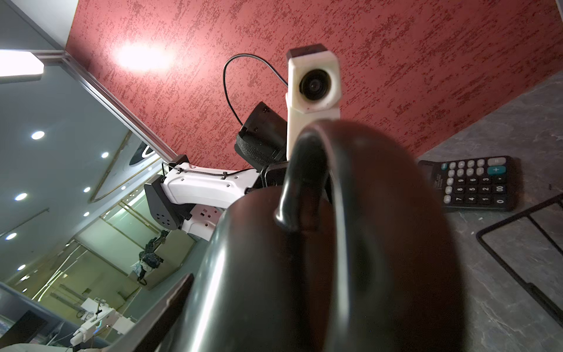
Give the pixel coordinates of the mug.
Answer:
[304,274]

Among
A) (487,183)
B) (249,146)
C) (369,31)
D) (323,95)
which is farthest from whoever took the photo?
(369,31)

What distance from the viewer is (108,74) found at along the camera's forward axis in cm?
64.6

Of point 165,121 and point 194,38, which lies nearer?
point 194,38

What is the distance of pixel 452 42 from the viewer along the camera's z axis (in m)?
0.472

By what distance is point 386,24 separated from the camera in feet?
1.563

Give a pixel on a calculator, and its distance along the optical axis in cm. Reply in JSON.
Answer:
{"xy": [475, 182], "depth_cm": 36.2}

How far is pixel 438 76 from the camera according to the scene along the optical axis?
19.96 inches

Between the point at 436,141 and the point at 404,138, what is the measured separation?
0.294ft

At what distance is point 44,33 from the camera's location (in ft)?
2.025

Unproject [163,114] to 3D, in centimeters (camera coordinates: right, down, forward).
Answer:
(-39.5, -18.3, 67.9)

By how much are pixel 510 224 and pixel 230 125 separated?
666 millimetres

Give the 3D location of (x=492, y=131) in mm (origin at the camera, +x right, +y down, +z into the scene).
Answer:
(467, -80, 429)

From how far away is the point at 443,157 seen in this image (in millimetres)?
475

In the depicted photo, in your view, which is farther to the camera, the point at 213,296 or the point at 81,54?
the point at 81,54

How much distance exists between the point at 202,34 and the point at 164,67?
0.160 meters

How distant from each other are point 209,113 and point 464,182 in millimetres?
674

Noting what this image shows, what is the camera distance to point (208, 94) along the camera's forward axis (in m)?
0.624

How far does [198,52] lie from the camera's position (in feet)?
1.879
